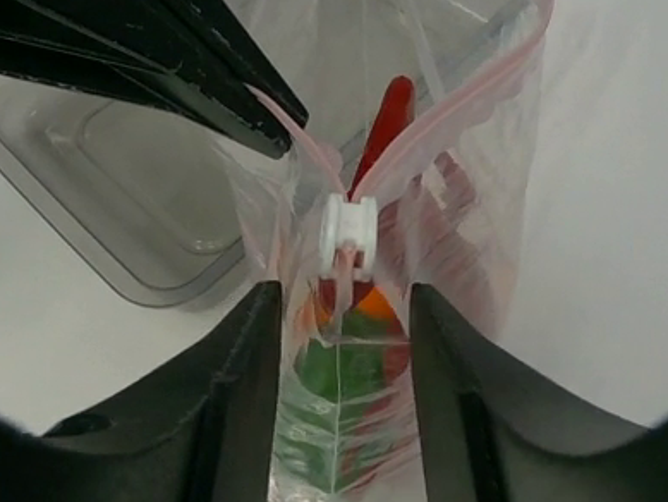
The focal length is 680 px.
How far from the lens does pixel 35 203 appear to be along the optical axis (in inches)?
16.91

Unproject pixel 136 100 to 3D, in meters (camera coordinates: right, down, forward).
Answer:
(-0.048, -0.037, 0.164)

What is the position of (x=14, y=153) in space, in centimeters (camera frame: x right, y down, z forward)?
(-21.8, -6.6, 45.9)

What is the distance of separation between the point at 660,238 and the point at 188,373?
47.9 centimetres

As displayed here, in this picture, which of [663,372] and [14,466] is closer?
[14,466]

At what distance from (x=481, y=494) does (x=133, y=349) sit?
17.15 inches

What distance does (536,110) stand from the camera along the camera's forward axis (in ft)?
1.781

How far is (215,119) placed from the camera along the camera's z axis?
6.11 inches

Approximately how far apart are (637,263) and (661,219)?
4.5 cm

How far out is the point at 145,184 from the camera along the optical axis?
0.538 metres

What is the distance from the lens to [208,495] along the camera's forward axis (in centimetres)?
7.7

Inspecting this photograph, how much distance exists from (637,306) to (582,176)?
0.112 m

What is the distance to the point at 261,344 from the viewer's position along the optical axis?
0.117m

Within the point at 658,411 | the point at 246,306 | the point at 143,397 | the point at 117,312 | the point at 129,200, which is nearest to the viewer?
the point at 143,397

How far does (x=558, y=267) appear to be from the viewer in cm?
48.9

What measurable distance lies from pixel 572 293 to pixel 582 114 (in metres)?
0.163

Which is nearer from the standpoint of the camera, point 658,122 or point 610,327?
point 610,327

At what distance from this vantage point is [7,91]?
1.853 feet

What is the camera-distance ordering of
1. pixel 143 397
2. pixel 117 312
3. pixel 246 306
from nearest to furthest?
pixel 143 397, pixel 246 306, pixel 117 312

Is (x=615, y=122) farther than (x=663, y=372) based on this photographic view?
Yes

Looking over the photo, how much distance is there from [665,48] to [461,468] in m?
0.598

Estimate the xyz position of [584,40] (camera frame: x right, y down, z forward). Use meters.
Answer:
(0.224, -0.188, 0.583)

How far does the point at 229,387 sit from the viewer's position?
0.090 metres
